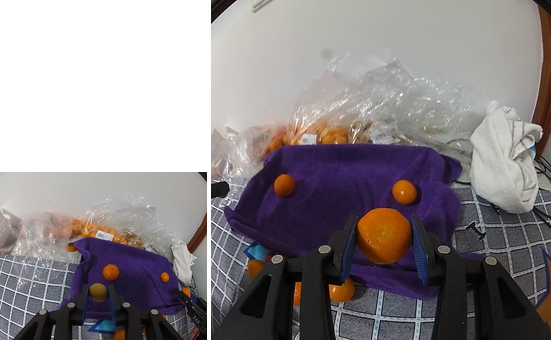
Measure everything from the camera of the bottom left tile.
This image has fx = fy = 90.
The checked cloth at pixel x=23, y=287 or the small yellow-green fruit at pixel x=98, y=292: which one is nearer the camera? Looking at the checked cloth at pixel x=23, y=287 and the small yellow-green fruit at pixel x=98, y=292, what sits nearer the lens is the small yellow-green fruit.
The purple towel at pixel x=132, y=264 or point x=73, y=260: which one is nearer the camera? Looking at the purple towel at pixel x=132, y=264 and point x=73, y=260, what sits nearer the lens is point x=73, y=260.
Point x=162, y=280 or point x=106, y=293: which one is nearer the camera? Looking at point x=162, y=280 and point x=106, y=293, what sits nearer the lens is point x=106, y=293.
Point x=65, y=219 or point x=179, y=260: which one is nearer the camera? Looking at point x=65, y=219 and point x=179, y=260, what sits nearer the lens is point x=65, y=219.
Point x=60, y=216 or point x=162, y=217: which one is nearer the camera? Looking at point x=60, y=216 and point x=162, y=217, what sits nearer the lens is point x=60, y=216.
